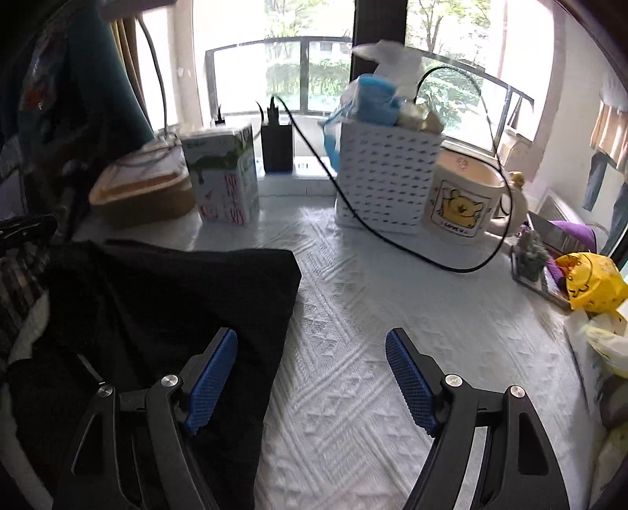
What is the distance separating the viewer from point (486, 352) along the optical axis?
152mm

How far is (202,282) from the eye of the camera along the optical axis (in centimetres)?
14.3

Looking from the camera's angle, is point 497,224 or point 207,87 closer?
point 497,224

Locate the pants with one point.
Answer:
(165, 306)

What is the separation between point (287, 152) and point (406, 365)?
0.270 m

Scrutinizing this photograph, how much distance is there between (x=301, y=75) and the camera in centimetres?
133.1

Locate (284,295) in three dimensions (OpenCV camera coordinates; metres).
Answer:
(-0.019, 0.018, 0.162)

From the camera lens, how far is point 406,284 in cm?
20.3

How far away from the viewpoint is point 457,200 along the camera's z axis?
207 millimetres

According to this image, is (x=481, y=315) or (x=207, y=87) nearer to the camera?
(x=481, y=315)

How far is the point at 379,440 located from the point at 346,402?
0.035 metres

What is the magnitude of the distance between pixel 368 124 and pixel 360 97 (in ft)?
0.083

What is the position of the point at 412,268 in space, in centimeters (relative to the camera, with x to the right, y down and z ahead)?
(9.5, 0.0, 21.6)

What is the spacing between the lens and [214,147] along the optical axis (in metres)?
0.193

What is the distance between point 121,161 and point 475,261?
492 mm

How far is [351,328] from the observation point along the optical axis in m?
0.175

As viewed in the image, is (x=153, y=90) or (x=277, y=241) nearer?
(x=277, y=241)

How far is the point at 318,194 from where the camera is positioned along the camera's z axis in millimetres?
298
